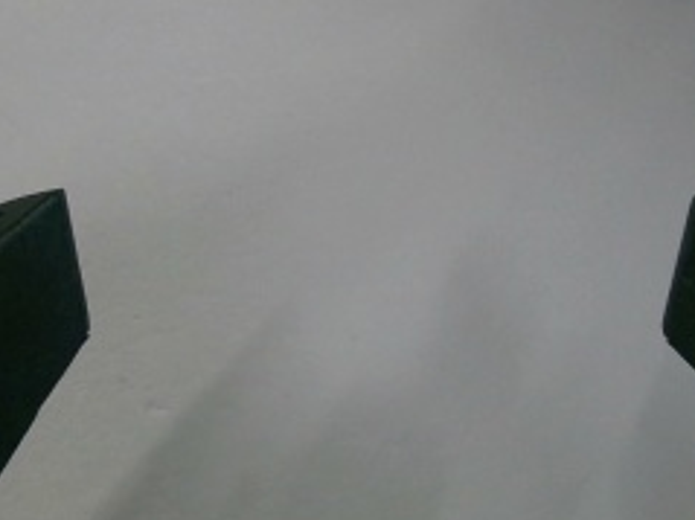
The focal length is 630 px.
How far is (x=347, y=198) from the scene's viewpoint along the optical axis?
0.539 ft

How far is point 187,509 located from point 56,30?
0.511 ft

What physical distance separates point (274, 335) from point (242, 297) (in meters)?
0.01

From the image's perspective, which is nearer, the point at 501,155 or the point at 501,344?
the point at 501,344

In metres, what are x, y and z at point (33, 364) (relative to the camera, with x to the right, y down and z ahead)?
(-0.041, 0.014, 0.081)

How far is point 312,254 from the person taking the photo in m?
0.15

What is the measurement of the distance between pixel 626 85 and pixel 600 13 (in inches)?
1.49

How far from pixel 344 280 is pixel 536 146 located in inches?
2.82

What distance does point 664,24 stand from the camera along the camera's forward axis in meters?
0.21

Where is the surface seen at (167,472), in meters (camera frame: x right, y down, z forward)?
(-0.035, 0.041, 0.124)

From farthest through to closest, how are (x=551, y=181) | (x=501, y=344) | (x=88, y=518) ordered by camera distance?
(x=551, y=181) → (x=501, y=344) → (x=88, y=518)

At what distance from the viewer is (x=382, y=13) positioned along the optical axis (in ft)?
0.69

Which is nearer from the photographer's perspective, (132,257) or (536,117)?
(132,257)

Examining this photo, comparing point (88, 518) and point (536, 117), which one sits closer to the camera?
point (88, 518)

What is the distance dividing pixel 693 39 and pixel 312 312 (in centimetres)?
16.6

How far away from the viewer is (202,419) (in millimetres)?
130

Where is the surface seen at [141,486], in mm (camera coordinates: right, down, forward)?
(-40, 43, 122)

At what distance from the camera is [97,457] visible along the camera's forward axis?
0.407 feet

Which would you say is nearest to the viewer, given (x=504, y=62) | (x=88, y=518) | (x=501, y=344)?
(x=88, y=518)

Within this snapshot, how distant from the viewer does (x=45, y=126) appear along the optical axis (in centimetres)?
17.2

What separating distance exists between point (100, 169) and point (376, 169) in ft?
0.24

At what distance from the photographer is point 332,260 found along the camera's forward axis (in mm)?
153

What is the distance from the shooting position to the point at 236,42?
0.20m
